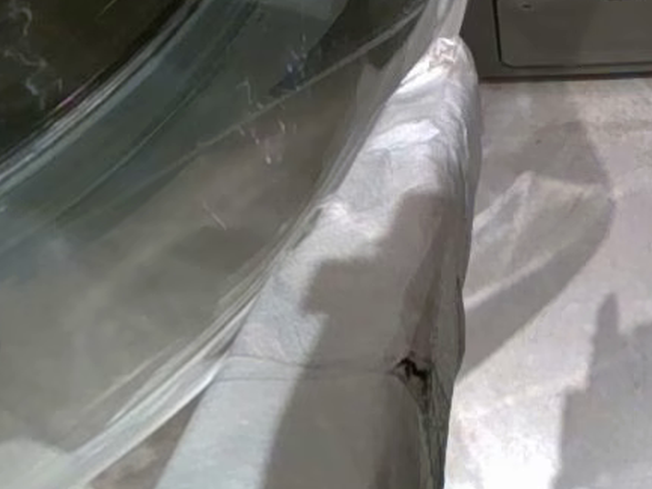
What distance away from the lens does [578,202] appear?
0.696m

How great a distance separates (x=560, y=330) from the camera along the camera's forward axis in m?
0.675

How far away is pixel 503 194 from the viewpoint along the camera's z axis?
27.90 inches

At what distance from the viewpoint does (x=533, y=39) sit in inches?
25.71

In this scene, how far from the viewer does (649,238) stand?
2.226 ft

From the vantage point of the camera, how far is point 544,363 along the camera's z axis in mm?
672

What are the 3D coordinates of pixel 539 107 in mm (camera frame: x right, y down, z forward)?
(160, -103, 722)

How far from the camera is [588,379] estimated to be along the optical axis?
0.663m

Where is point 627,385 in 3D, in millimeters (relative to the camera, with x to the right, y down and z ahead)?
(205, 99, 655)

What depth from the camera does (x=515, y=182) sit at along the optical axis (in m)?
0.711

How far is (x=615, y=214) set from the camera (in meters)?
0.689
